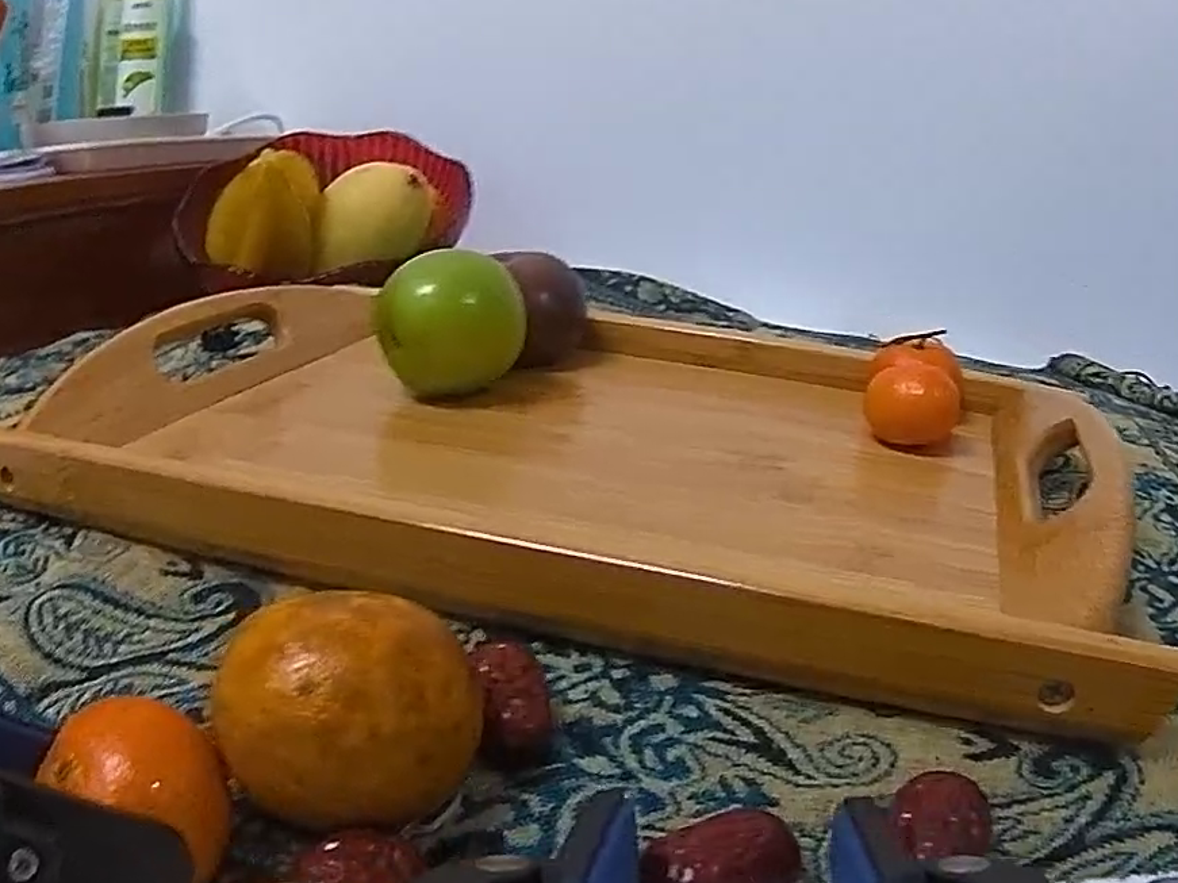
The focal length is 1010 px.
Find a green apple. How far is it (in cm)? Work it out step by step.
Location: (452, 307)
Opposite edges: (384, 354), (517, 287)
Apparent span = √((517 - 384)² + (354 - 287)²) = 149 px
Physical span ≈ 5.6 cm
Distance = focal length · physical span / apparent span = 1010 · 5.6 / 149 = 38.0 cm
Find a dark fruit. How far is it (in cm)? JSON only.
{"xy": [556, 319], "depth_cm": 41.9}
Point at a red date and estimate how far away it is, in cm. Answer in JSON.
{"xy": [729, 856], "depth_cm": 13.9}
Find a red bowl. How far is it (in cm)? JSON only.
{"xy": [452, 196], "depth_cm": 66.7}
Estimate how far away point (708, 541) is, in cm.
28.5
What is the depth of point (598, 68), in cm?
76.0
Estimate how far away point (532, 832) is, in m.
0.191
